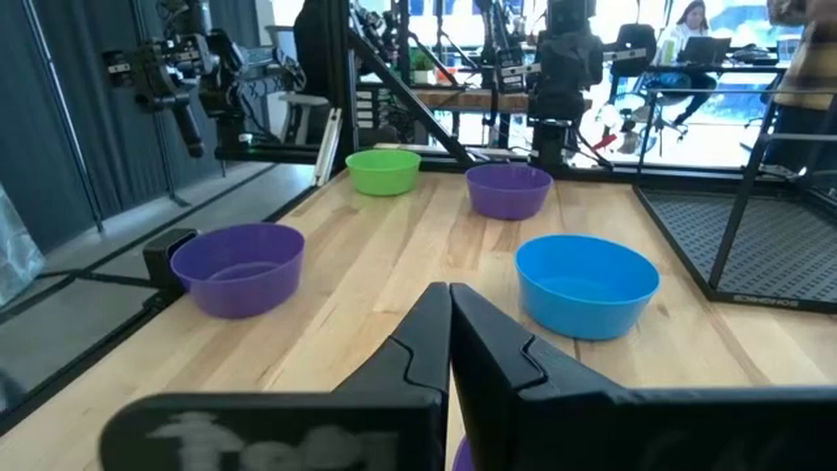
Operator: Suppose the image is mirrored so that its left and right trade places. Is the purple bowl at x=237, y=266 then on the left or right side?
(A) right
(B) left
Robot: (A) right
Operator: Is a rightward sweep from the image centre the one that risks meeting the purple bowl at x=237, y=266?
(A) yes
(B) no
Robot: (B) no
